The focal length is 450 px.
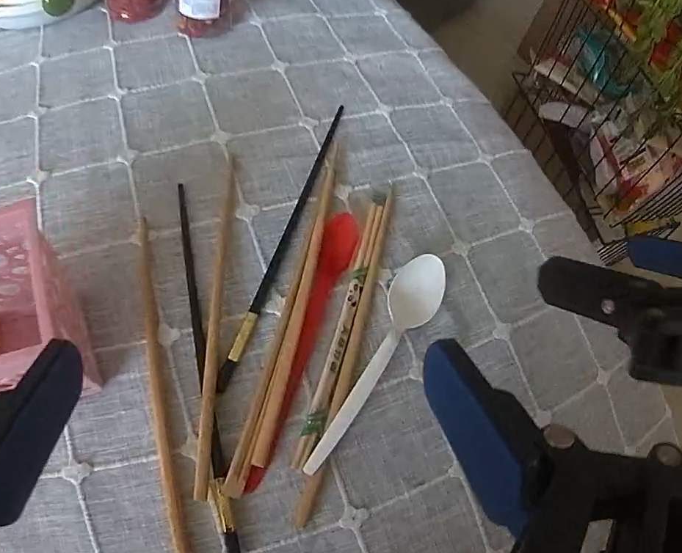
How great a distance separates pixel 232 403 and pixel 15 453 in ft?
0.618

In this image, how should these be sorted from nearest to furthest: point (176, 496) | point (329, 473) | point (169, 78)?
point (176, 496)
point (329, 473)
point (169, 78)

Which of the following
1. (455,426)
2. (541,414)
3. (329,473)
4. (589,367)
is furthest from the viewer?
(589,367)

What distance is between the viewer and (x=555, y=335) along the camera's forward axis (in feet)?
1.031

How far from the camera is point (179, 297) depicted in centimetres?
26.6

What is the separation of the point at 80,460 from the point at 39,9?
15.11 inches

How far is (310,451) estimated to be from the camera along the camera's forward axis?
24.2 cm

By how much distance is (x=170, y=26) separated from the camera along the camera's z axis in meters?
0.362

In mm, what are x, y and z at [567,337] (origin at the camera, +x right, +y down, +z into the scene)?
(176, 50, 316)

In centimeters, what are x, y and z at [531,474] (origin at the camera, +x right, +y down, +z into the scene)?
(3.6, 3.6, 7.2)

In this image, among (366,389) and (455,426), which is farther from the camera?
(366,389)

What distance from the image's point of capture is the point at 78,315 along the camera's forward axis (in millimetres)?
228

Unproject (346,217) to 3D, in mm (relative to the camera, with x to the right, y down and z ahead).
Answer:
(4, -40, 307)

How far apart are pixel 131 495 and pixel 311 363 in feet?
0.433

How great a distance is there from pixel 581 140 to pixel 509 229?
304mm

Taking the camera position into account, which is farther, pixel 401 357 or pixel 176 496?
pixel 401 357

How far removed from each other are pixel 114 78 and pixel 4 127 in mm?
106

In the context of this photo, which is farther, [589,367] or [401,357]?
[589,367]

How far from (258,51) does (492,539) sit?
0.431 meters

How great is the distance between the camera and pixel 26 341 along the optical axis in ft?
0.736

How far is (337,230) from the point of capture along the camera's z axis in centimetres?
30.4

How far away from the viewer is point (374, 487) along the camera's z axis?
24.7 centimetres

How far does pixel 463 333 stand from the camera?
0.301 m
